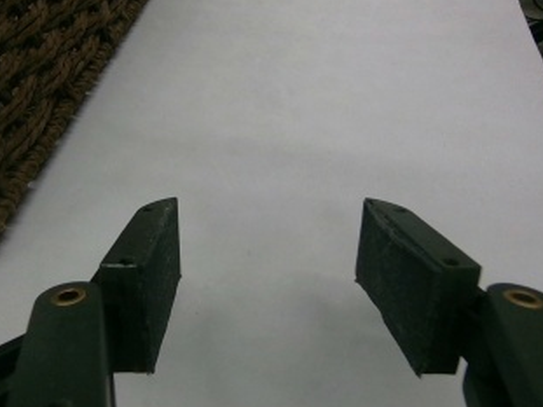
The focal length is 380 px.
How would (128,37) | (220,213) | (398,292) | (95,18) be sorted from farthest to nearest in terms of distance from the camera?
(128,37)
(95,18)
(220,213)
(398,292)

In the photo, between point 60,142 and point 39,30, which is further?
point 60,142

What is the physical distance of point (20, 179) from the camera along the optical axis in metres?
0.121

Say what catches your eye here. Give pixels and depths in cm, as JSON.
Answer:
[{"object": "table", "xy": [304, 98], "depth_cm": 17.3}]

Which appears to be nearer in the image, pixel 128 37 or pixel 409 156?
pixel 409 156

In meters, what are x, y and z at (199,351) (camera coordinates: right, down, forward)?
(-0.020, 0.042, 0.106)

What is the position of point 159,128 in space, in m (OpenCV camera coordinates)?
(-0.047, -0.032, 0.156)

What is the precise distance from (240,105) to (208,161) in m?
0.035

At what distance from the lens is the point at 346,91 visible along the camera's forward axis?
7.03 inches

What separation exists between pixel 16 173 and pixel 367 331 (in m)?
0.124

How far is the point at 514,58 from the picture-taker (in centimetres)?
20.2

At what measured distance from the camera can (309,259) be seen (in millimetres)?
126

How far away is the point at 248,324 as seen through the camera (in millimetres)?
112

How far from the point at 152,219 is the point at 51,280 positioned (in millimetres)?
58

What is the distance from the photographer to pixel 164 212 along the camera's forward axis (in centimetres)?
8.4

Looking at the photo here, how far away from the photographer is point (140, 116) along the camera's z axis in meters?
0.159

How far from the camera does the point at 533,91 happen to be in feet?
0.615

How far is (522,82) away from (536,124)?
0.097 ft
